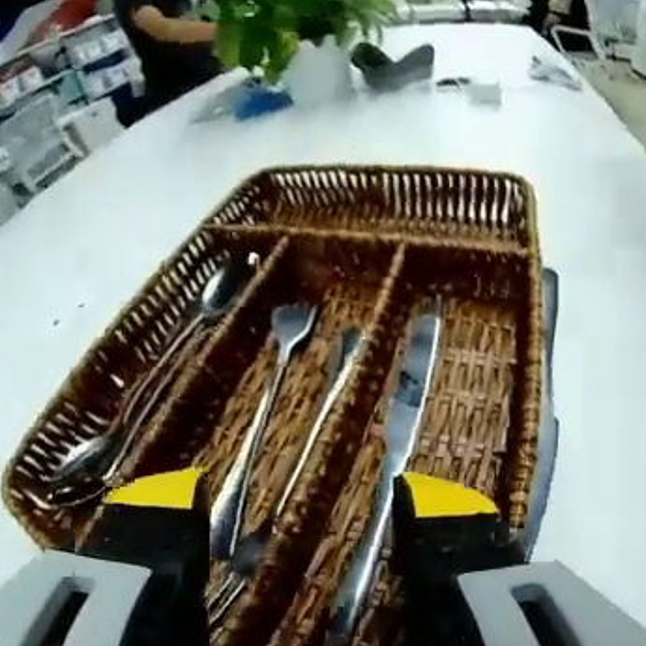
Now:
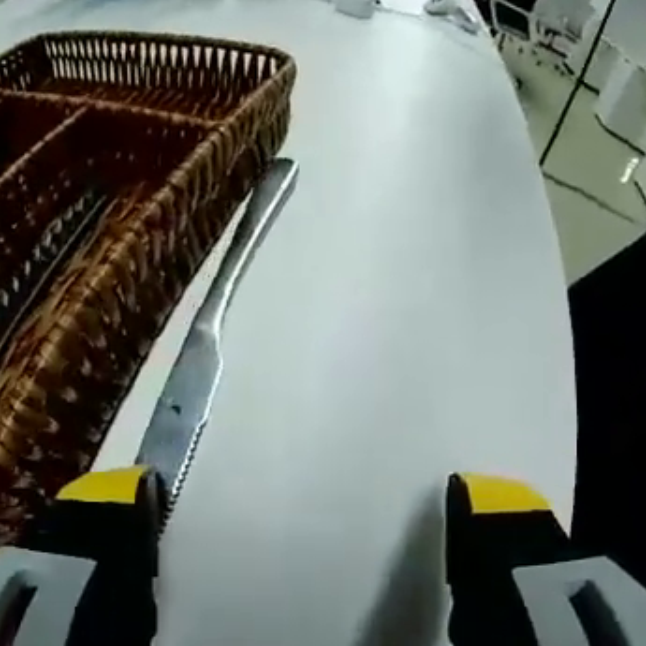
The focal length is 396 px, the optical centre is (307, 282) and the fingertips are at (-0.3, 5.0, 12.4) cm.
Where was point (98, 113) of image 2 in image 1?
[417, 247]
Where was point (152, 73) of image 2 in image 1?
[402, 201]
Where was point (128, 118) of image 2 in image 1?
[446, 252]
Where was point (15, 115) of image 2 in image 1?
[311, 250]
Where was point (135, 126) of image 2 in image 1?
[453, 257]
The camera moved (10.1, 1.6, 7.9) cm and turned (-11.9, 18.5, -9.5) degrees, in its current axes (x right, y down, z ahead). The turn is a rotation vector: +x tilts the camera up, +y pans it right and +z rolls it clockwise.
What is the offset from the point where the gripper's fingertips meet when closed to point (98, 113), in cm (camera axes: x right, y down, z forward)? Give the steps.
Same point in image 1: (417, 247)
Lens distortion: too large to triangulate
Depth: about 16.4 cm
Right of the camera: about -10.4 cm
Down from the camera: about -8.5 cm
Offset = (right, down, depth) - fingertips = (-10.4, -8.5, 16.4) - (-0.3, 5.0, 12.4) = (-10.1, -13.5, 4.0) cm
Is that point where the fingertips would close? no
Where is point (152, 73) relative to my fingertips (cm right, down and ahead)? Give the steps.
Same point in image 1: (402, 201)
Lens distortion: too large to triangulate
Depth: about 24.3 cm
Right of the camera: about -11.3 cm
Down from the camera: about -15.2 cm
Offset = (right, down, depth) - fingertips = (-11.3, -15.2, 24.3) - (-0.3, 5.0, 12.4) = (-11.0, -20.2, 11.9) cm
Is that point where the fingertips would close? no
